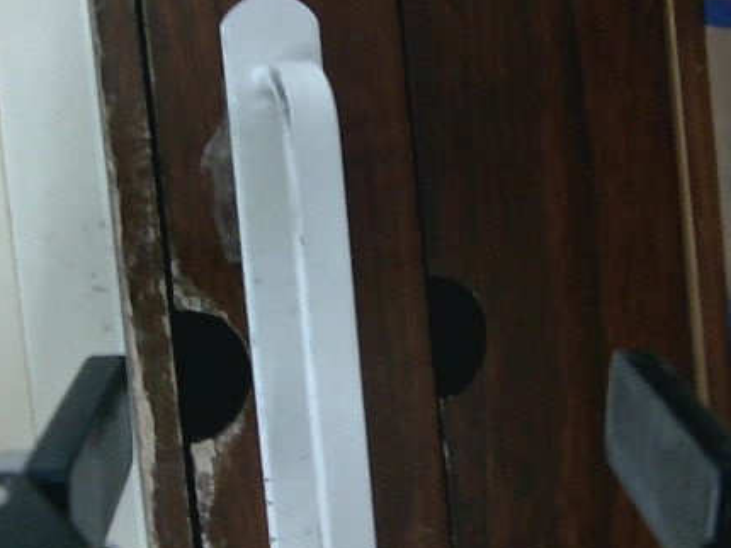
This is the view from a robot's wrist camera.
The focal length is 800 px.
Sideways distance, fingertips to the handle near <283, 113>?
left 0.8 inches
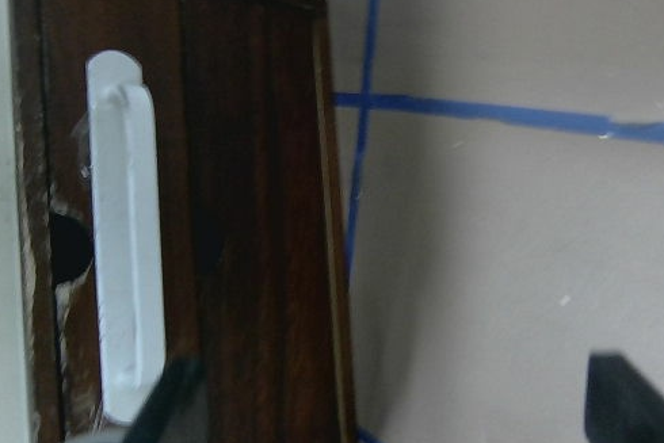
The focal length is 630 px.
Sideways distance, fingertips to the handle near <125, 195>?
left 5.3 inches
